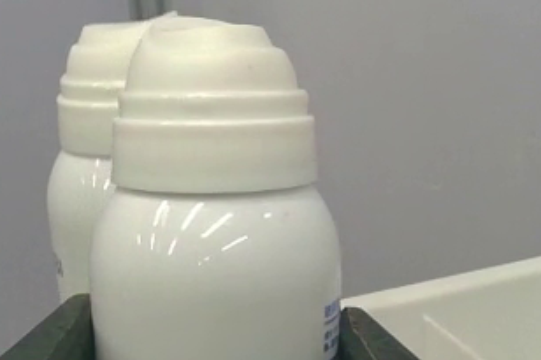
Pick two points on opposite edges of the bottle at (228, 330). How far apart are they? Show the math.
Real size ≈ 3.8 cm
Opposite edges: (95, 330), (336, 330)
Size in the image = 336 - 95 = 241 px
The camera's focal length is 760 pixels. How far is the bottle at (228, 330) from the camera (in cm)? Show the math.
Distance from the camera = focal length · real size / size in the image = 760 · 3.8 / 241 = 12.0 cm
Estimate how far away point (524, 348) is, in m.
0.26
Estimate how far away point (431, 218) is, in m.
0.58
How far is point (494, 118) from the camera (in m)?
0.51
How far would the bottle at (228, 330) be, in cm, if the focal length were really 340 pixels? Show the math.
Distance from the camera = focal length · real size / size in the image = 340 · 3.8 / 241 = 5.4 cm
